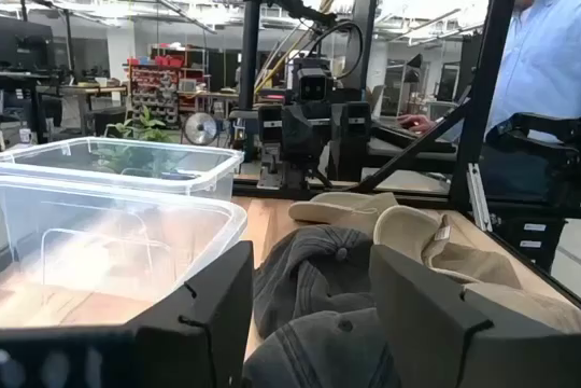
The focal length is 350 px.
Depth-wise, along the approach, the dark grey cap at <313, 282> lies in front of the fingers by 20.2 cm.
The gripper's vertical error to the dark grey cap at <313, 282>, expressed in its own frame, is 14.4 cm down.
